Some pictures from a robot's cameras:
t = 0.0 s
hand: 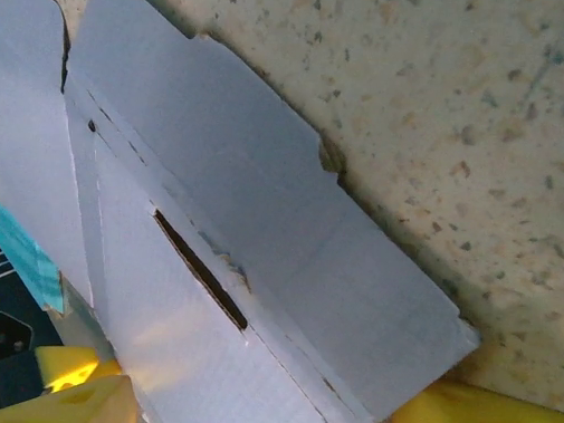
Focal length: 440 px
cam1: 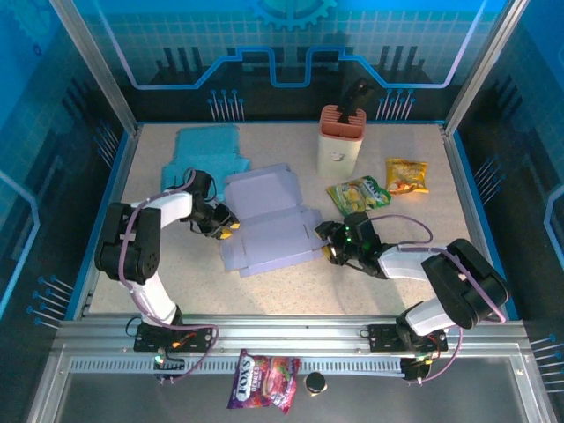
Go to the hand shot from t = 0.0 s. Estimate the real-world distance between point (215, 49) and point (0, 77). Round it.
about 20 cm

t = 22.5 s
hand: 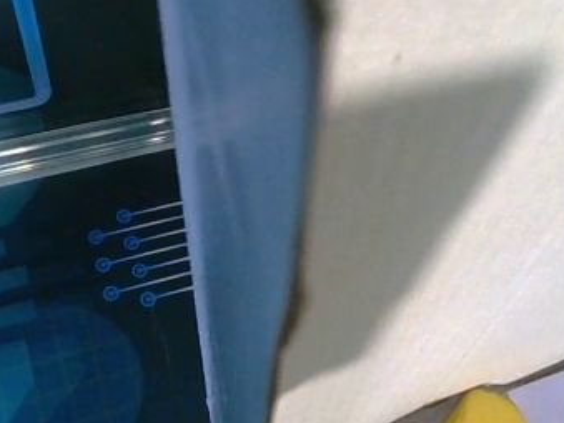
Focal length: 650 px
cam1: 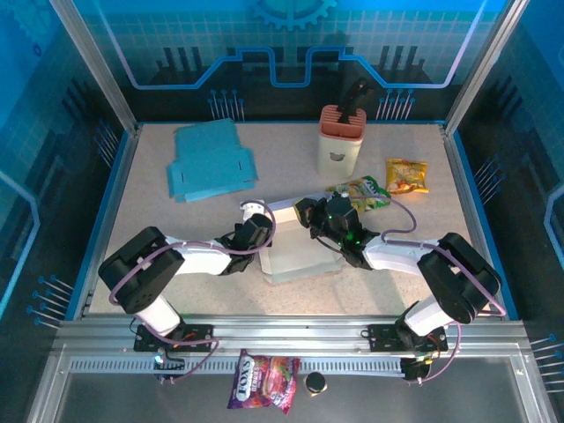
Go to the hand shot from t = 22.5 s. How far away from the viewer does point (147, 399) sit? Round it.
about 70 cm

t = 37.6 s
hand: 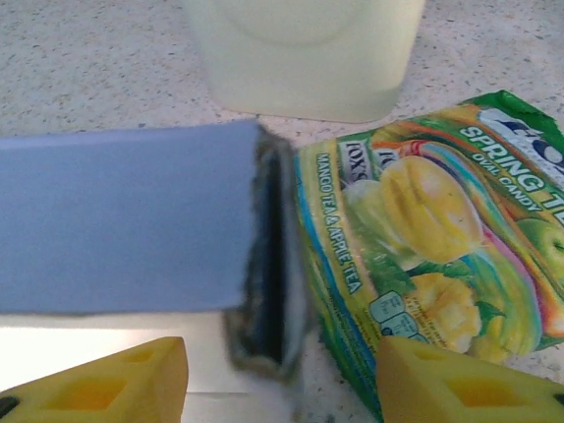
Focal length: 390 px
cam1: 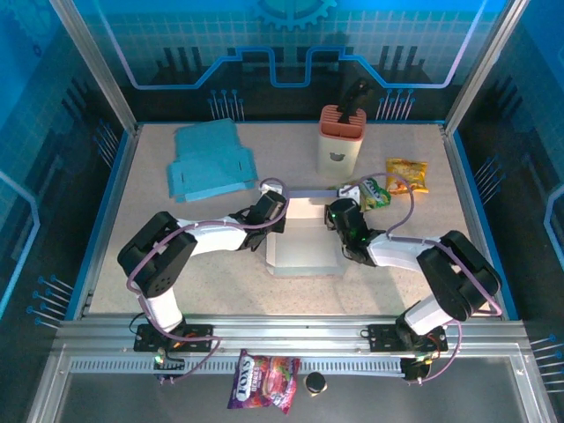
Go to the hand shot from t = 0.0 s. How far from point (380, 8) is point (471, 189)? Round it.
about 3 cm

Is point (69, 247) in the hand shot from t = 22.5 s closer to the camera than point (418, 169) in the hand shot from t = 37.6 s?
no

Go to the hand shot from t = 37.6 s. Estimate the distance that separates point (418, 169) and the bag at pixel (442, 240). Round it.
about 4 cm

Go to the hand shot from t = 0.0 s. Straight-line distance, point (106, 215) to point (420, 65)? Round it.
about 16 cm

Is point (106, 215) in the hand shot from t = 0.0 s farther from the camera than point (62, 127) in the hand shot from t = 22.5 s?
no

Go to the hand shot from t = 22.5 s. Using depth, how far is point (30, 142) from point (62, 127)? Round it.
about 4 cm

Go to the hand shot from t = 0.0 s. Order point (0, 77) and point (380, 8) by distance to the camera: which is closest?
point (380, 8)

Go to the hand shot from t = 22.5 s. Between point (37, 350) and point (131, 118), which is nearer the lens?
point (37, 350)

